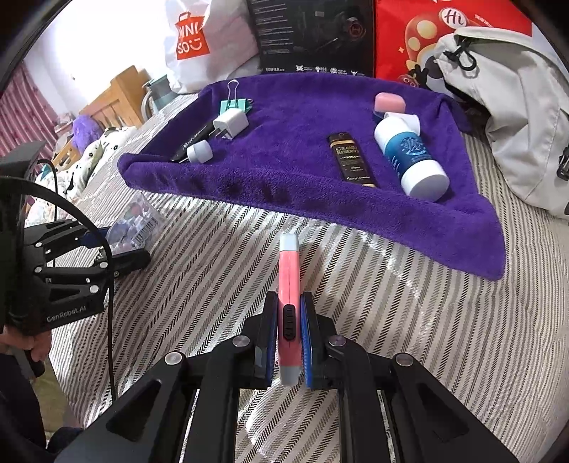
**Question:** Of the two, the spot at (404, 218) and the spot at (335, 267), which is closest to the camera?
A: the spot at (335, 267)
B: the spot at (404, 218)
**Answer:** B: the spot at (404, 218)

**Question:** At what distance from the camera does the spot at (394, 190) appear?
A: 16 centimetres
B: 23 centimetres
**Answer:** A: 16 centimetres

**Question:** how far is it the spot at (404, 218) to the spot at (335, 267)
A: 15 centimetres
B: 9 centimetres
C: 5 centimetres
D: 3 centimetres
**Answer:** C: 5 centimetres

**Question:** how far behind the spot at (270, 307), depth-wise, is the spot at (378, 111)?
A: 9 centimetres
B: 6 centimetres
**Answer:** A: 9 centimetres

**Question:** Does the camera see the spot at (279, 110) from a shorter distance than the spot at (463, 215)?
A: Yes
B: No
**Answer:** B: No

